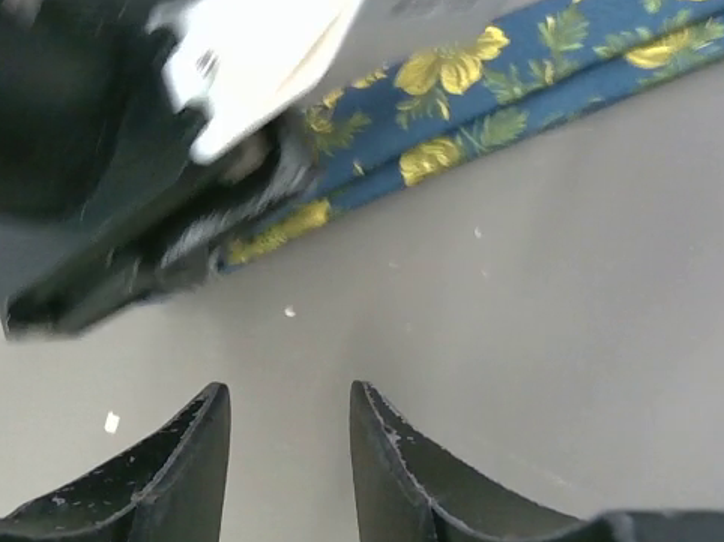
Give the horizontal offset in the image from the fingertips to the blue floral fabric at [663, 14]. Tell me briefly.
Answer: Maybe 5.3 inches to the right.
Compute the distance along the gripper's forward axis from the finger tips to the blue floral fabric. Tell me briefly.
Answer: The blue floral fabric: 5.5 inches.
